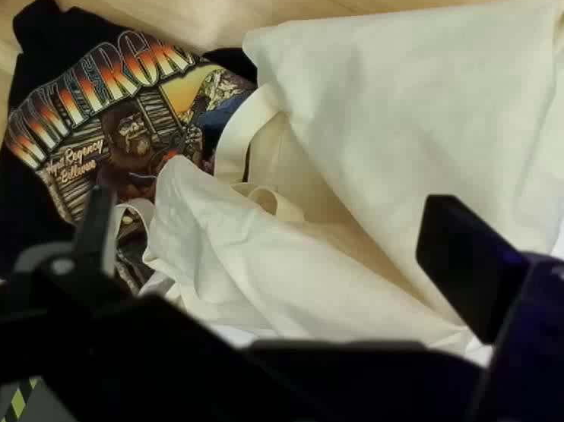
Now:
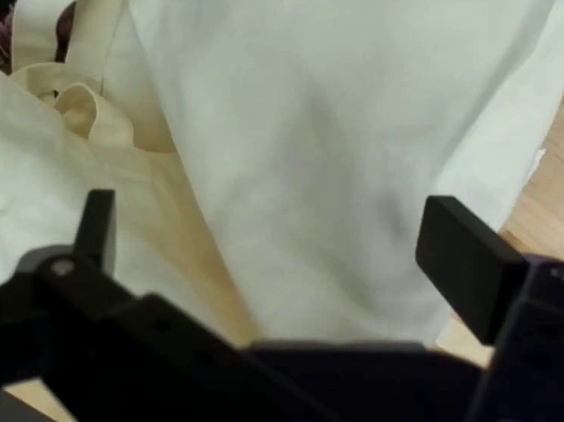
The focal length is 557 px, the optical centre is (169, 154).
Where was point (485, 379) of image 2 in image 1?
on the gripper
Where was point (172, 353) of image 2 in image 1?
on the gripper
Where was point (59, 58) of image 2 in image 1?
[245, 179]
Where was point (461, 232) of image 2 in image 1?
on the gripper
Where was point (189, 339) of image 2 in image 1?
on the gripper
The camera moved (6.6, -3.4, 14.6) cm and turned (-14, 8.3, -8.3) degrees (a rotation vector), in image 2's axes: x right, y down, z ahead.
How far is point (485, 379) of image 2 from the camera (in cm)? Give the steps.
In image 1: it moves with the camera, so can't triangulate
Estimated depth ≈ 7.7 cm
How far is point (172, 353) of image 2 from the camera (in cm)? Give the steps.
In image 1: it moves with the camera, so can't triangulate
Estimated depth ≈ 8.3 cm
